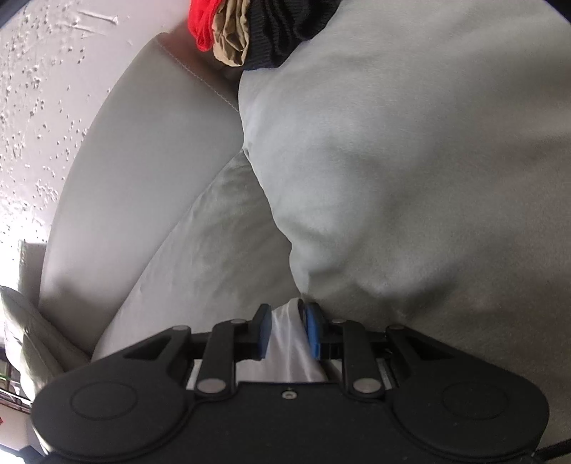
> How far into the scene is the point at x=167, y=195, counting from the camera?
Around 0.386m.
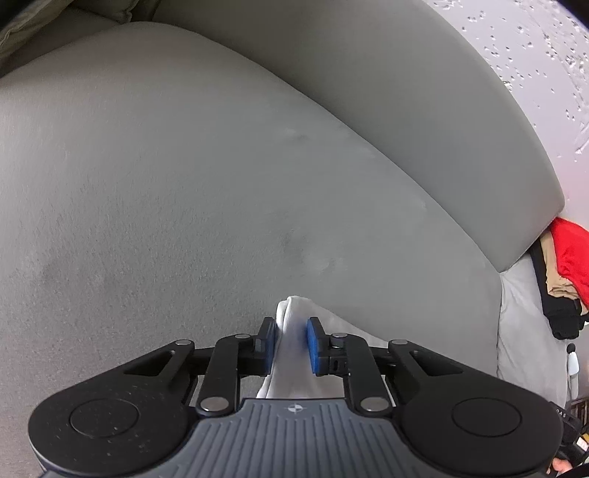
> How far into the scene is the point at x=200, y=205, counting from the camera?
Around 0.164m.
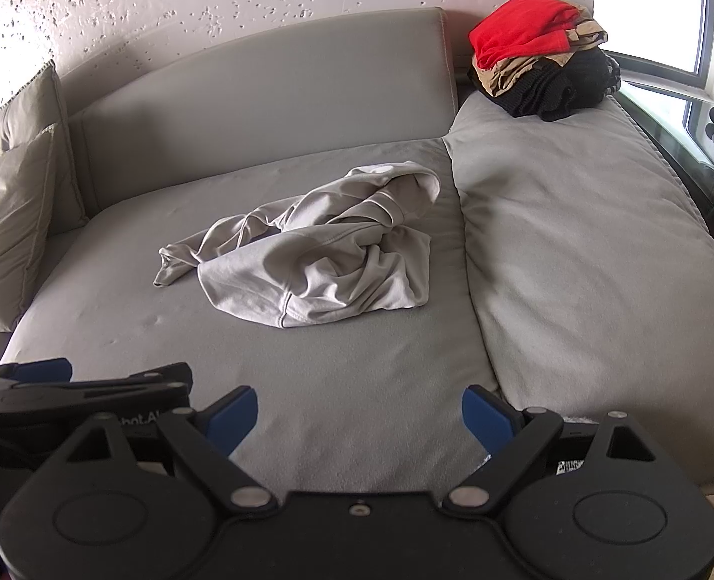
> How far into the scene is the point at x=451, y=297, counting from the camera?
Around 0.360m.
